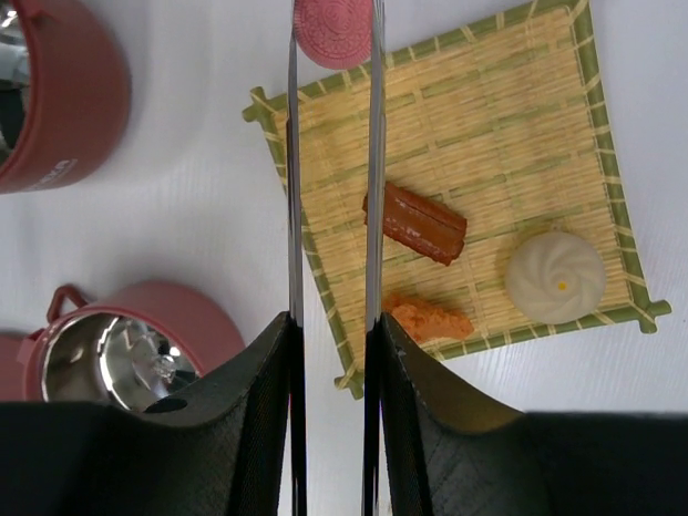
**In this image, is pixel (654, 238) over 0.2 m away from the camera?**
Yes

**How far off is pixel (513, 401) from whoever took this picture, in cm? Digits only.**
32.5

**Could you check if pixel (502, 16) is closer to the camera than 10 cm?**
No

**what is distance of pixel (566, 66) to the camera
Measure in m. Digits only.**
0.266

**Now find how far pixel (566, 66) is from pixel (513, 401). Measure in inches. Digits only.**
9.2

